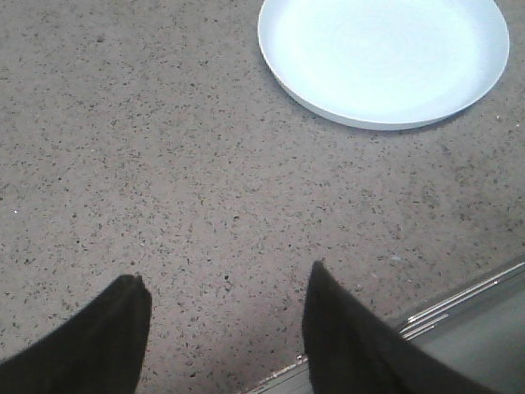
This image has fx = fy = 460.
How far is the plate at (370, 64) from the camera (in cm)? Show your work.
Real span ≈ 16.5 cm
Edges: (268, 64), (505, 64)
Span in the image = 505 - 268 = 237 px
Depth = focal length * real span / span in the image = 460 * 16.5 / 237 = 32.0 cm
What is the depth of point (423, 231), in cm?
28.7
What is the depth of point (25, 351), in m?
0.081
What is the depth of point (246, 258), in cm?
28.5
